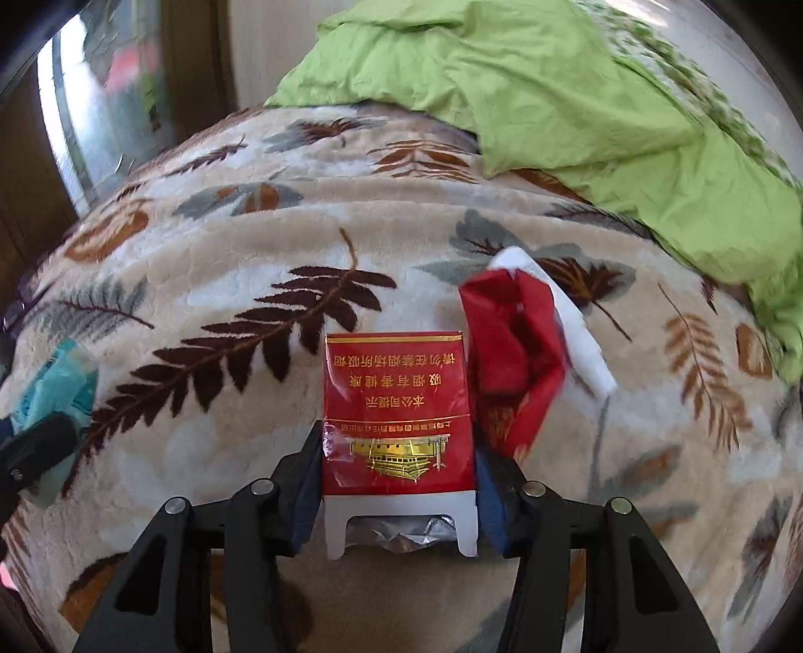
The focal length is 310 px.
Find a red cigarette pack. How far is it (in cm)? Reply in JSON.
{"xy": [399, 416], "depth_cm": 10.3}
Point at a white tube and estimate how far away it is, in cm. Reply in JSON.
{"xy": [571, 326], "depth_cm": 14.1}
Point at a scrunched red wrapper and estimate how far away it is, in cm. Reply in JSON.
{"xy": [517, 361], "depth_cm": 11.5}
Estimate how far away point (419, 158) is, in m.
0.288
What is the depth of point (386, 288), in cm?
16.9
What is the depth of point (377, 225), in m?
0.199
